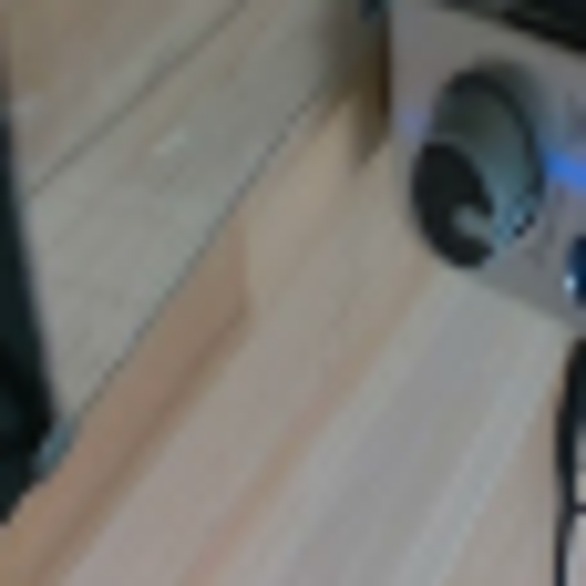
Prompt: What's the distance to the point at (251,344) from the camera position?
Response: ~15.3 in.

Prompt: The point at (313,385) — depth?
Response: ~16.7 in.

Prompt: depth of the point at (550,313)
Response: ~14.9 in.

